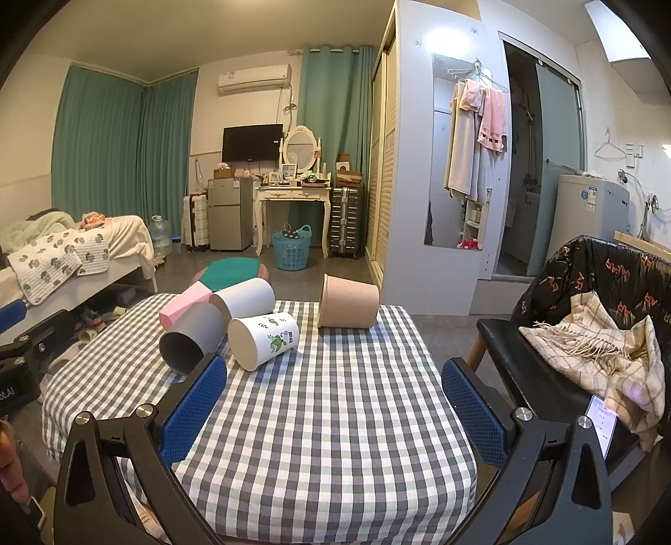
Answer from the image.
closer one? the grey cup at x=191, y=338 / the black chair at x=545, y=377
The grey cup.
In this picture, how far from the camera is the tan cup at x=348, y=302, in centimetres? Roughly is fine.
39 cm.
What is the depth value of the leaf-print cup at x=264, y=340, in centimetres? Roughly is fine.
30 cm.
How much farther into the scene does point x=366, y=125 lie than point x=285, y=292, in centimetres? Roughly is fine.
66 cm.
What's the z-distance of point x=178, y=333 from the camera, in centimetres? Roughly is fine.
27 cm.
